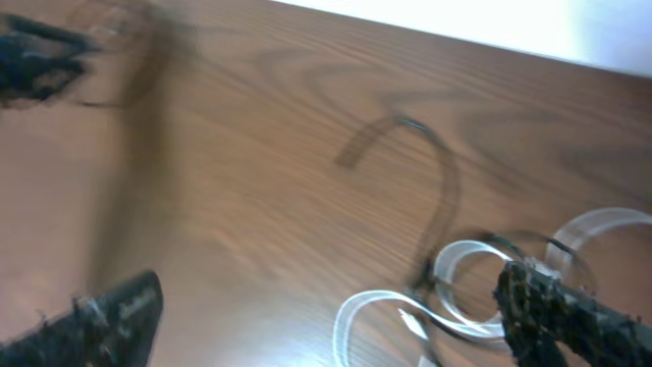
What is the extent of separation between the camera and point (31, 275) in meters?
0.489

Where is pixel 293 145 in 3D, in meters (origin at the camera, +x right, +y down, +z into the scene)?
(-0.037, -0.046, 0.419)

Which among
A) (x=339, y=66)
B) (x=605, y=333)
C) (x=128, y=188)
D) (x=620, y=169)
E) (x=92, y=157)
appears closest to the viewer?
(x=605, y=333)

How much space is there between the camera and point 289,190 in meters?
0.403

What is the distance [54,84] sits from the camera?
1.339 ft

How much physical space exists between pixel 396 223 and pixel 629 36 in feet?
0.886

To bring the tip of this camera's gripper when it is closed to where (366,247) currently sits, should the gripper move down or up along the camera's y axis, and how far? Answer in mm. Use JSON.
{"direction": "down", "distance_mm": 35}

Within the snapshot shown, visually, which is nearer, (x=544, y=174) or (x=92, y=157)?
(x=544, y=174)

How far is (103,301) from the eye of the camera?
0.074 m

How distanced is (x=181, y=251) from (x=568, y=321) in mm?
429

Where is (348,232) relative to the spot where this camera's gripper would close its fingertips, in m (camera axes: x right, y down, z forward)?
(0.029, 0.021, 0.272)

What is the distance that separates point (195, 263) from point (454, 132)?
0.347 meters

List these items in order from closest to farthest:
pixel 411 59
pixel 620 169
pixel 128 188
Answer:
pixel 620 169
pixel 411 59
pixel 128 188

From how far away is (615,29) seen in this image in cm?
29.5

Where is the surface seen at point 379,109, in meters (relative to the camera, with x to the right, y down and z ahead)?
(0.068, -0.087, 0.398)

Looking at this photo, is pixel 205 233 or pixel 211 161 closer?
pixel 205 233

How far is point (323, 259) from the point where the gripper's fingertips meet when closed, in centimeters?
27.6

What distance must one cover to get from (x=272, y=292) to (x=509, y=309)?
317 millimetres

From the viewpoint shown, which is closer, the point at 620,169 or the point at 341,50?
the point at 620,169

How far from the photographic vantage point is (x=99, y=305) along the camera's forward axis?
0.236ft

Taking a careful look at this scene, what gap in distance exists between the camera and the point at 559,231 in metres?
0.308

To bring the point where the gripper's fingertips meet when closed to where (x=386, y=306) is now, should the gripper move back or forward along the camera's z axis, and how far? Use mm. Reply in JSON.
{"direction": "forward", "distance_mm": 239}

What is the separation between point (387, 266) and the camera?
1.130 ft

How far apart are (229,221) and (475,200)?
28.5cm

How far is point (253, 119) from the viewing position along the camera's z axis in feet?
1.472

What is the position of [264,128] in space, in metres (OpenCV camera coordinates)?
(-0.078, -0.070, 0.439)

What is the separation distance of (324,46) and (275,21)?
0.320 ft
